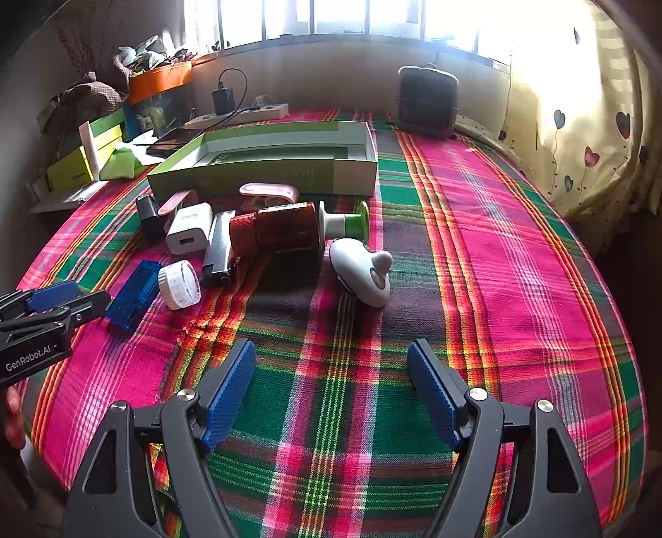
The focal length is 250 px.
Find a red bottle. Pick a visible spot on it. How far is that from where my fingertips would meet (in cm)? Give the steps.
Where the fingertips would meet: at (331, 347), depth: about 12.9 cm
Red bottle: at (277, 228), depth: about 15.1 cm
Ahead = object depth - fingertip depth = 15.1 - 12.9 = 2.2 cm
Right of the fingertips: about -3.3 cm
Down from the fingertips: about -6.6 cm
Straight-line distance = sqrt(ahead^2 + right^2 + down^2) = sqrt(2.2^2 + (-3.3)^2 + (-6.6)^2) = 7.7 cm
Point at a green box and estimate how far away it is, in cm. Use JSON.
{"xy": [256, 148], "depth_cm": 31.6}
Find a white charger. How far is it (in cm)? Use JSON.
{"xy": [187, 236], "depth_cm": 16.4}
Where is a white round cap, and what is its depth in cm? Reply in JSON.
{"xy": [178, 281], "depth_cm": 12.4}
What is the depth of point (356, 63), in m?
0.462
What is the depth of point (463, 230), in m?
0.189
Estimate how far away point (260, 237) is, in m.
0.151
